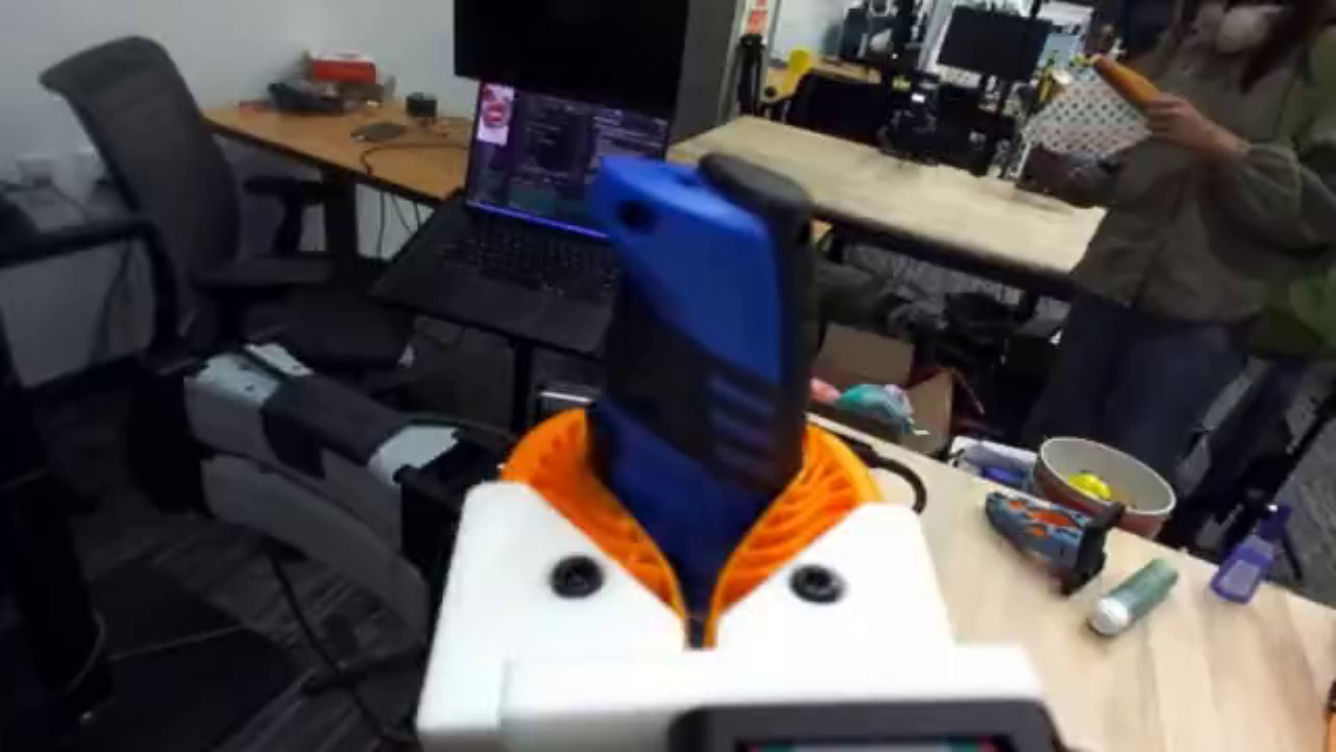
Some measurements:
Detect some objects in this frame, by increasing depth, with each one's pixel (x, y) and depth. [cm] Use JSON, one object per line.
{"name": "green tube", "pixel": [1130, 600], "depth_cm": 68.6}
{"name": "blue and orange toy", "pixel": [1071, 544], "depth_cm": 72.7}
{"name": "purple bottle", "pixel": [1243, 573], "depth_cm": 75.2}
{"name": "yellow ball", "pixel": [1088, 483], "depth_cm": 89.1}
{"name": "white bowl", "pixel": [1149, 500], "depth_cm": 89.6}
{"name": "black laptop", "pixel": [516, 253], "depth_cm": 114.6}
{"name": "cardboard box", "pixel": [848, 358], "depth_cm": 124.1}
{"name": "black office chair", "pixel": [130, 97], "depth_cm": 143.2}
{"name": "red box", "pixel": [337, 67], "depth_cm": 218.1}
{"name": "black monitor", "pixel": [1007, 47], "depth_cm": 412.4}
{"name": "black office chair", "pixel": [831, 105], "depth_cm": 435.2}

